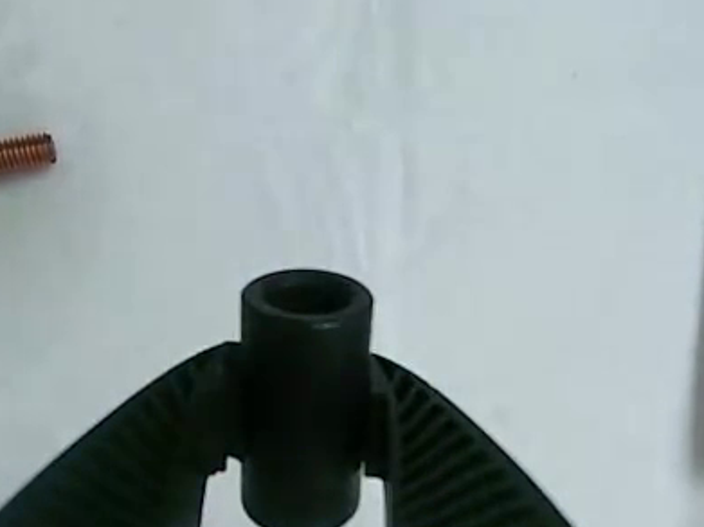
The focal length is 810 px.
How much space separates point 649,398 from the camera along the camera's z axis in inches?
9.76

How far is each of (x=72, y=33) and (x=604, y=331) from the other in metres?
0.176

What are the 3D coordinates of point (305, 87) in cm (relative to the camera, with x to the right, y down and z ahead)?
(-1.4, -5.1, 23.4)

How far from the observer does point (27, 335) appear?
0.730ft

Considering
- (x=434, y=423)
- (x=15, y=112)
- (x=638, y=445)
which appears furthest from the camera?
(x=638, y=445)

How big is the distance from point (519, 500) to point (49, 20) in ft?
0.621

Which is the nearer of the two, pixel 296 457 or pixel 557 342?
pixel 296 457

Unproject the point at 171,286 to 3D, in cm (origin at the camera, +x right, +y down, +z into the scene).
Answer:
(-5.1, 0.7, 22.8)

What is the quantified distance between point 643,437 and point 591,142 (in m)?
0.090

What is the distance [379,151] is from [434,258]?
35 mm

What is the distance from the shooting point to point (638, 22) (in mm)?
248

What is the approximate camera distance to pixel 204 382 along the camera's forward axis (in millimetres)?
120

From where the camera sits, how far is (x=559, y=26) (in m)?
0.245

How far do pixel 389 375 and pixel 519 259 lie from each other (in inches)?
4.75

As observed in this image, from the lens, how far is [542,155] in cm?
24.4

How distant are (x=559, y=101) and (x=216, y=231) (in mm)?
109

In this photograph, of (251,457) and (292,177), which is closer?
(251,457)

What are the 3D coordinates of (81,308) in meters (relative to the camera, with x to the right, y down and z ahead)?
(-0.075, 0.013, 0.225)

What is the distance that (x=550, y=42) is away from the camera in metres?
0.244

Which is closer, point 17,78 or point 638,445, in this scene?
point 17,78

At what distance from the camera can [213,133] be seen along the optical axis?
0.230 meters

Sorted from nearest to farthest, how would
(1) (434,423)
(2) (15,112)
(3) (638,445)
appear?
(1) (434,423) < (2) (15,112) < (3) (638,445)

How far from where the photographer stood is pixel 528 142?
9.57 inches
